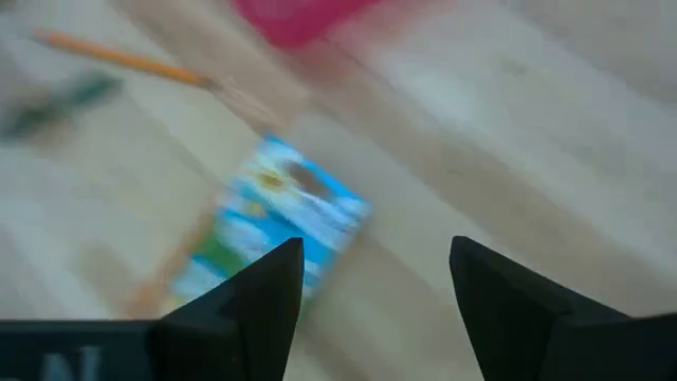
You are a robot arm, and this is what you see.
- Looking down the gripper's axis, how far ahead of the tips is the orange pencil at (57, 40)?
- 27.3 centimeters
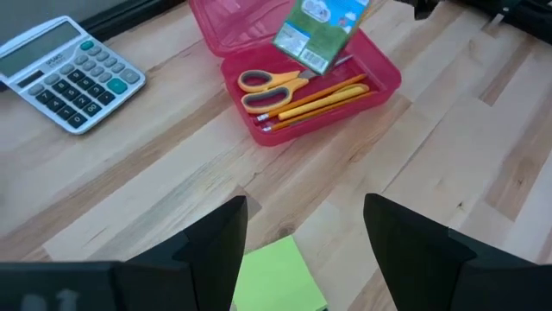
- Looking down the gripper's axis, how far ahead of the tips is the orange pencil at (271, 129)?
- 25.7 centimeters
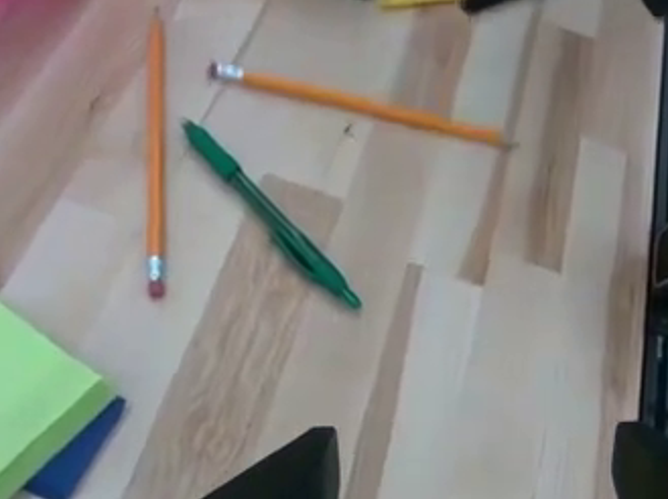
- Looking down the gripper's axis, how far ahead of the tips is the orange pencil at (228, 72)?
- 32.4 centimeters
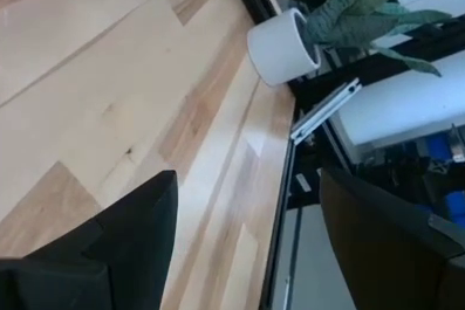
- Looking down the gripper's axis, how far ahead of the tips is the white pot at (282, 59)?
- 43.4 centimeters
